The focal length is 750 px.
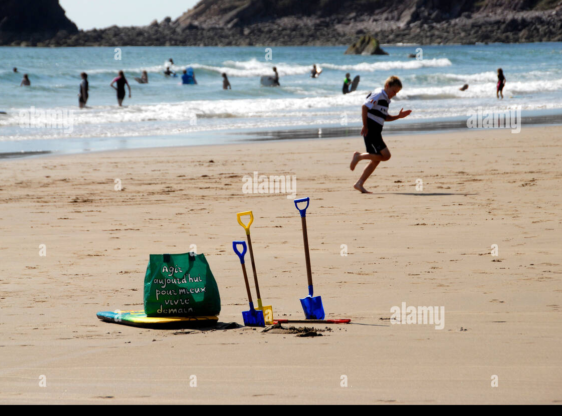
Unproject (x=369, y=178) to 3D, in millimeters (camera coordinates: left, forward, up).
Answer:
(-1274, 10866, 420)

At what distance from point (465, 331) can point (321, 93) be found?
2802cm

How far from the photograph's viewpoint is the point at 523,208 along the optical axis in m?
8.32

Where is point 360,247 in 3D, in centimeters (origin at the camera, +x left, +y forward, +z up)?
(-71, 669, -35)

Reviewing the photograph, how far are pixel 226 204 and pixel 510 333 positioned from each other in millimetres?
5218

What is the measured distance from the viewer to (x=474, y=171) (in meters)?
11.3

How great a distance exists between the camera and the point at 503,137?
50.3 ft

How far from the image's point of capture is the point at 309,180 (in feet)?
35.0

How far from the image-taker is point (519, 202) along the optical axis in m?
8.66

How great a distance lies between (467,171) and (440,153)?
2.03 metres

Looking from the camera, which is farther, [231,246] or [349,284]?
[231,246]

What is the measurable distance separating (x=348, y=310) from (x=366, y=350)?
0.83m

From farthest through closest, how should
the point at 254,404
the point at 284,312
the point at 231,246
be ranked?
the point at 231,246 → the point at 284,312 → the point at 254,404

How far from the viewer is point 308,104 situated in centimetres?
2621

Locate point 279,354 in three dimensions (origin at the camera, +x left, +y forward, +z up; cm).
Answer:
(1, 400, -78)

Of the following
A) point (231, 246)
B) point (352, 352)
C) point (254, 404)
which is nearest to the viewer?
point (254, 404)

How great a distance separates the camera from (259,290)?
5017mm

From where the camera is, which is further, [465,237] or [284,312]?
[465,237]

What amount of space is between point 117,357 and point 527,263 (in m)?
3.38

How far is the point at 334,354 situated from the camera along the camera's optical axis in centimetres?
397

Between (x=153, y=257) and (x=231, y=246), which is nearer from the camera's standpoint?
(x=153, y=257)

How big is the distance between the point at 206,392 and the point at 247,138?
514 inches
